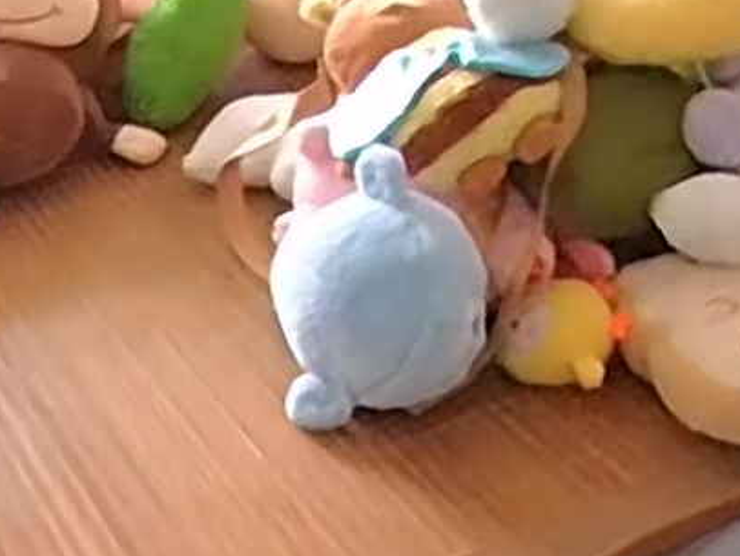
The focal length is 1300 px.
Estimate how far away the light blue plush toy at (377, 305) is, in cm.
85.2
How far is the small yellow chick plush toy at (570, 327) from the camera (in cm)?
88.9
